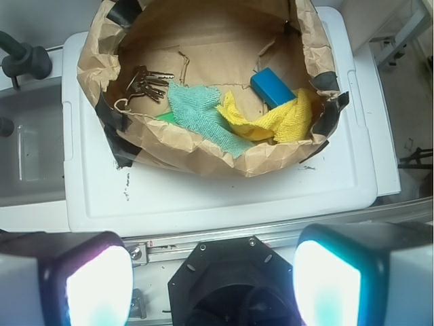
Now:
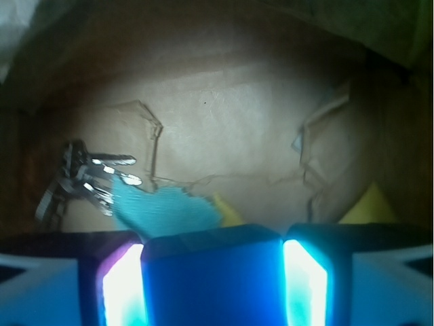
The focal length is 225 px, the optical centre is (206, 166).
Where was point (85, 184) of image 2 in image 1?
[146, 86]
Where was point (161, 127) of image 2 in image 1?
[189, 60]
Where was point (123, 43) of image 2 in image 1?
[175, 18]
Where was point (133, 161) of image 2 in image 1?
[173, 76]
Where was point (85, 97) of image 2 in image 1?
[148, 45]
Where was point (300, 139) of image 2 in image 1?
[257, 66]
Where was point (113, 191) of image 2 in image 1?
[162, 89]
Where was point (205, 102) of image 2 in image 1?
[211, 49]
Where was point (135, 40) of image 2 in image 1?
[181, 17]
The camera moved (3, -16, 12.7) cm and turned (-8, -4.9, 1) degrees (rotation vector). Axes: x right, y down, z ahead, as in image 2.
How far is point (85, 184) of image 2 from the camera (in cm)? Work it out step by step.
In image 1: (146, 86)
Lens distortion: small
With the camera's turn undone = (146, 86) rotated by (8, 4.9, -1) degrees = (161, 52)
Shift in y = 52 - 184 = -132 px
Pixels from centre = 52 - 166 = -114 px
Depth = (focal length * move down - pixels from centre * move ahead) / shift = (225 * (-16) - (-114) * 12.7) / (-132) = (-3600 - (-1447.8)) / (-132) = -2152.2 / (-132) = 16.3 cm
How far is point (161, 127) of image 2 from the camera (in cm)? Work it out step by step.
In image 1: (189, 60)
Lens distortion: small
With the camera's turn undone = (189, 60) rotated by (8, 4.9, -1) degrees = (205, 19)
Shift in y = 19 - 127 = -108 px
Pixels from centre = 19 - 166 = -147 px
Depth = (focal length * move down - pixels from centre * move ahead) / shift = (225 * (-16) - (-147) * 12.7) / (-108) = (-3600 - (-1866.9)) / (-108) = -1733.1 / (-108) = 16.0 cm
